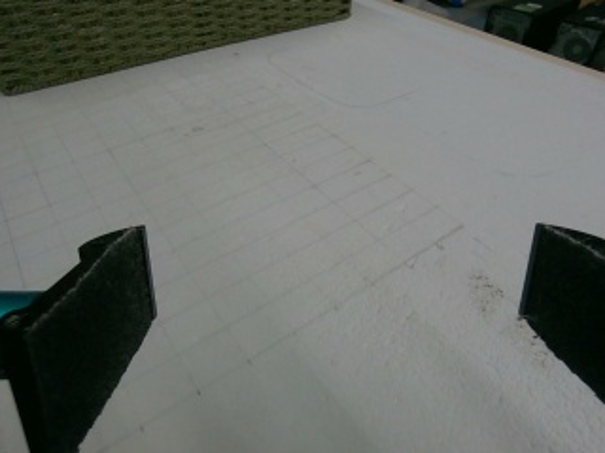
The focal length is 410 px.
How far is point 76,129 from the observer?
30.9cm

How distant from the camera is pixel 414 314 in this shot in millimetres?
194

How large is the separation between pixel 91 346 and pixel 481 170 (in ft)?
0.871

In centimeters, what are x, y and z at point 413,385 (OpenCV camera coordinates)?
(4.5, 6.6, 16.9)

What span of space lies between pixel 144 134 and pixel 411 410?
257 mm

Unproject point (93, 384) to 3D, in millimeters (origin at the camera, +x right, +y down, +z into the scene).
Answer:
(-36, 27, 70)

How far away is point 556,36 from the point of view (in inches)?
46.31

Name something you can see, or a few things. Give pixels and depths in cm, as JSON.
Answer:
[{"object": "white gridded mat", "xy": [346, 189], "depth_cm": 26.1}, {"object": "green woven basket", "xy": [148, 33], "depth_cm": 37.8}]

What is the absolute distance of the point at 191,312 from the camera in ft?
0.632

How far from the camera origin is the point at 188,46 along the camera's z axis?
40.8 centimetres

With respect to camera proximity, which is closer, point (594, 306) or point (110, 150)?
point (594, 306)

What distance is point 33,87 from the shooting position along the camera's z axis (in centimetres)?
34.9

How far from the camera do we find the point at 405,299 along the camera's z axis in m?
0.200

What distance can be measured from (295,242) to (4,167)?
21.2cm

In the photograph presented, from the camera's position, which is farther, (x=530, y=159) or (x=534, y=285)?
(x=530, y=159)

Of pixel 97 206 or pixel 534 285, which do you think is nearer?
pixel 534 285

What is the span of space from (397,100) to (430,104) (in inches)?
1.04

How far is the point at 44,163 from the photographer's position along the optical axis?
10.91 inches
